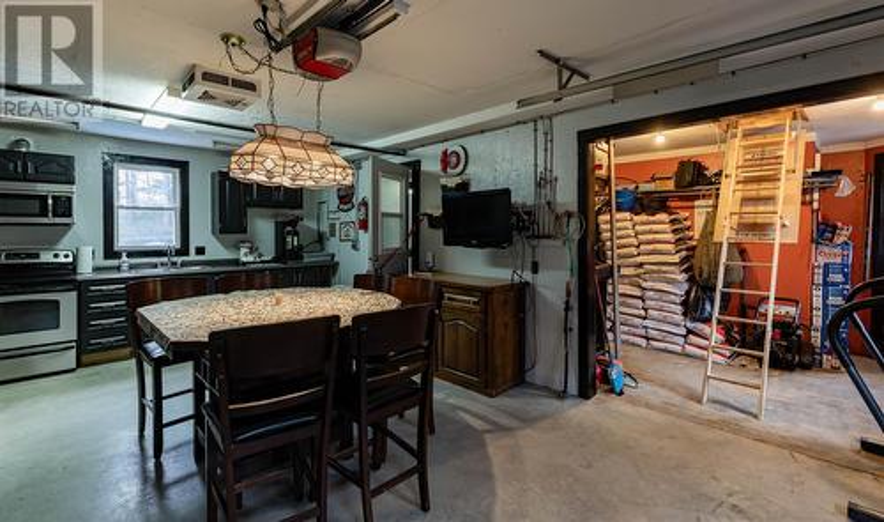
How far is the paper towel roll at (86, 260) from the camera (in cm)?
457.4
